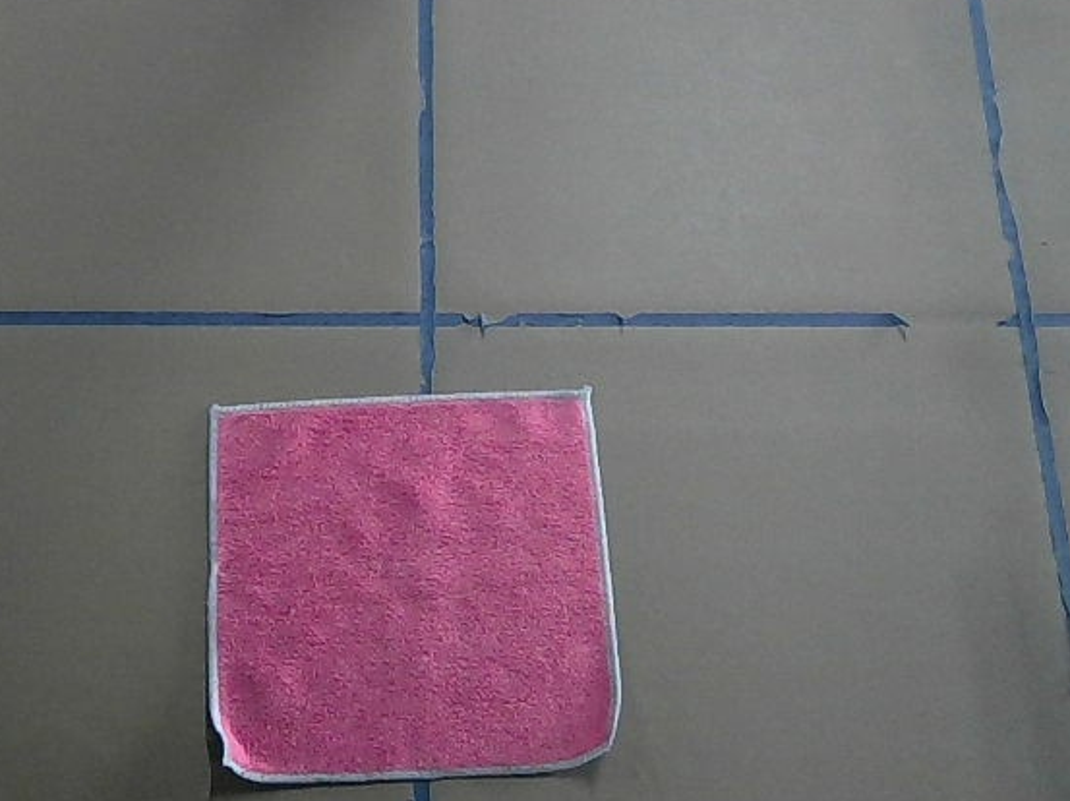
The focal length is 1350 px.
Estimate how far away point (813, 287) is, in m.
0.91
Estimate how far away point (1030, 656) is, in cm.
82.1
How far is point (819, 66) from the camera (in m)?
0.97
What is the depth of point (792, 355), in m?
0.89
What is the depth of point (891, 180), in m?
0.94
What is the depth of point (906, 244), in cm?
92.6
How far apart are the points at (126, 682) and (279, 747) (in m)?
0.10
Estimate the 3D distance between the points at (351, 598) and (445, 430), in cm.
12.4
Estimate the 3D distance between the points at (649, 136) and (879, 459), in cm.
27.8
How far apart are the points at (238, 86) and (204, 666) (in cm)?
42.1
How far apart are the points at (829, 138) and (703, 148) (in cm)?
8.9
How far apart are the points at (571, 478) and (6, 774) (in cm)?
38.3
